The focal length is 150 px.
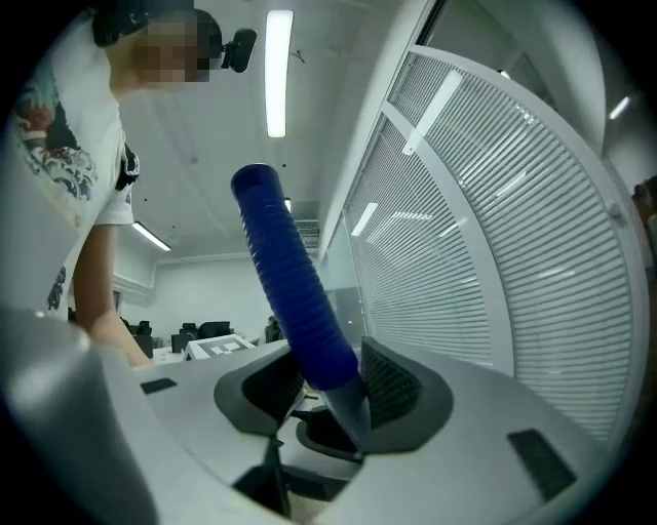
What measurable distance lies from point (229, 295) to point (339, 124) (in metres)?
4.350

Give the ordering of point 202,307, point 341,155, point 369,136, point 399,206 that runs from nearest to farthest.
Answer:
point 399,206, point 369,136, point 341,155, point 202,307

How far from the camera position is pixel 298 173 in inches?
108.41

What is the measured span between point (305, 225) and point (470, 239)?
145.01 inches

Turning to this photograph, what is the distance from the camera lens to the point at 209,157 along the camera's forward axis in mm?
1873

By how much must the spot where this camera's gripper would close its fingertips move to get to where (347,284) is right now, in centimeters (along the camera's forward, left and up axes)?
(192.8, -22.3, -23.9)

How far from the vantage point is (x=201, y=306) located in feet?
10.788

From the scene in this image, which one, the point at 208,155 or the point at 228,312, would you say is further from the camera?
the point at 228,312

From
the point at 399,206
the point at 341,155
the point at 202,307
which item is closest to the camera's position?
the point at 399,206

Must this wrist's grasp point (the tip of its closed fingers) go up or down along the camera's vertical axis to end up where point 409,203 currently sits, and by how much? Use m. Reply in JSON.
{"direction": "up", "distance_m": 0.396}

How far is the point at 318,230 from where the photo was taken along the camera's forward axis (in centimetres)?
389.3

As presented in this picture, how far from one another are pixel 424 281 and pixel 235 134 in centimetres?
298.4

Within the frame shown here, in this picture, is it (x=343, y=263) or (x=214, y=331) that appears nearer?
(x=214, y=331)

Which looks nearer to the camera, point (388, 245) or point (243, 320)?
point (388, 245)

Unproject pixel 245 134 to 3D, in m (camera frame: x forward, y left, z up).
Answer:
(1.781, 1.302, 1.956)

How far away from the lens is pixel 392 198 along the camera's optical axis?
3.134ft

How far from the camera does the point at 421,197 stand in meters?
0.706

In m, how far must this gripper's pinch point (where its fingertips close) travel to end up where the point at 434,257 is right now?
0.763

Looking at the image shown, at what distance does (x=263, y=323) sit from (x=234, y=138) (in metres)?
3.956

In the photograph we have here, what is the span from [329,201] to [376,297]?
75.77 inches

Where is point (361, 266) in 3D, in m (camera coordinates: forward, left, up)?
(1.540, -0.309, -0.035)

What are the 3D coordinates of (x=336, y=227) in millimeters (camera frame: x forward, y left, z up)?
(2325, -76, 545)

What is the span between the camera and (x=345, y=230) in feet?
6.415

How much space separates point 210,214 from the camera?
9.236 ft

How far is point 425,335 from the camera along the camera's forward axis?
73.5 centimetres

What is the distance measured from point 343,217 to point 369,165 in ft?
2.750

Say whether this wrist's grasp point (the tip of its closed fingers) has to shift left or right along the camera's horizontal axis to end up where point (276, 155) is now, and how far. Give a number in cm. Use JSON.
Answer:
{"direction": "left", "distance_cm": 92.5}
